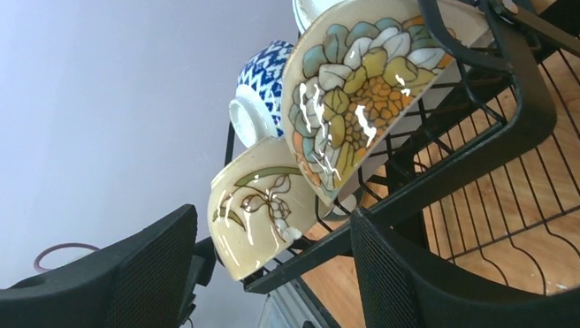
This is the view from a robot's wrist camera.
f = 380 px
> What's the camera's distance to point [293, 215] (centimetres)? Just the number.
22.7
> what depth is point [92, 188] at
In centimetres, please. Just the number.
72.9
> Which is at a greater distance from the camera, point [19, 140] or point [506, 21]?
point [19, 140]
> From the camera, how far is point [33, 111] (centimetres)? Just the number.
67.2
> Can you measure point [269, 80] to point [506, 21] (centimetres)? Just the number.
18.8
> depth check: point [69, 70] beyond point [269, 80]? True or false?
True.
